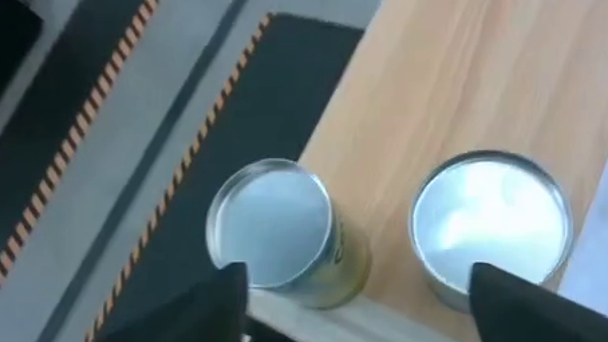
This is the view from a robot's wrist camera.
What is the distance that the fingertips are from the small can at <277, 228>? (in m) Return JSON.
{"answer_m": 0.106}

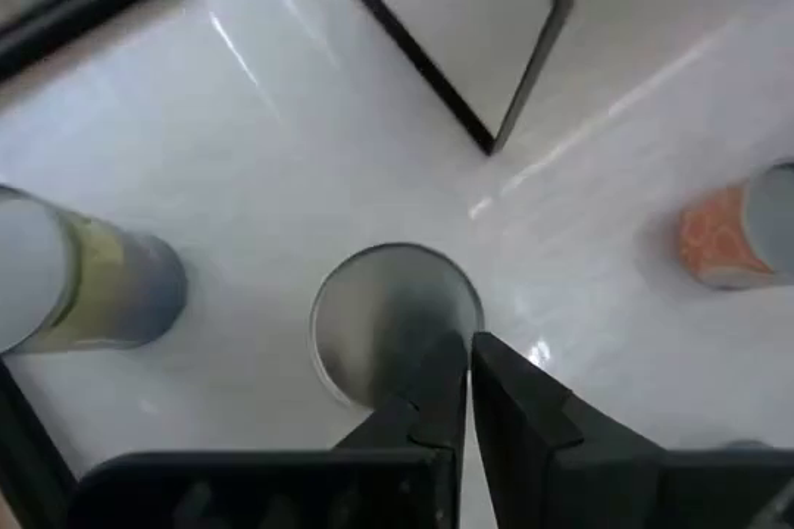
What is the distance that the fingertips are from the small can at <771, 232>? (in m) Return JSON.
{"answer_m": 0.198}

